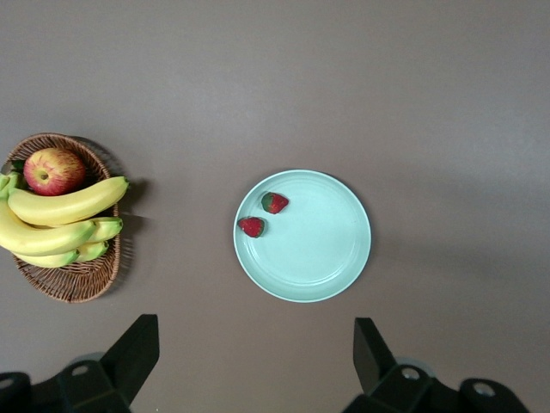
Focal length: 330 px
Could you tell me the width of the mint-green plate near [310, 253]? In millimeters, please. approx. 198 millimeters
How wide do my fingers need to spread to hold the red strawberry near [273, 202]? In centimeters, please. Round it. approx. 3 centimeters
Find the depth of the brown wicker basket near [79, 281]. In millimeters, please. approx. 574 millimeters
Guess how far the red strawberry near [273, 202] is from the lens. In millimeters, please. approx. 470 millimeters
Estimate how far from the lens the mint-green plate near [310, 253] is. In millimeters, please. approx. 504 millimeters
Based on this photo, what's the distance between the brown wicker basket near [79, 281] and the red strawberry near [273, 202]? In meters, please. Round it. approx. 0.38 meters
